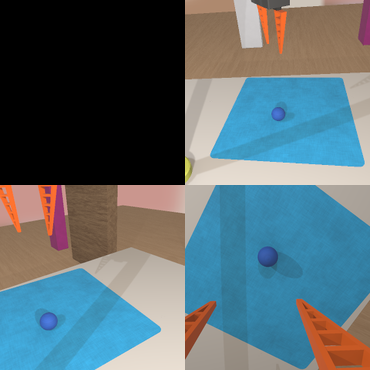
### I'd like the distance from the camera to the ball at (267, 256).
0.334 m

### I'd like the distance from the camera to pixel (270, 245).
0.369 m

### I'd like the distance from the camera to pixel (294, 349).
0.456 m

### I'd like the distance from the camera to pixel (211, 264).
0.374 m

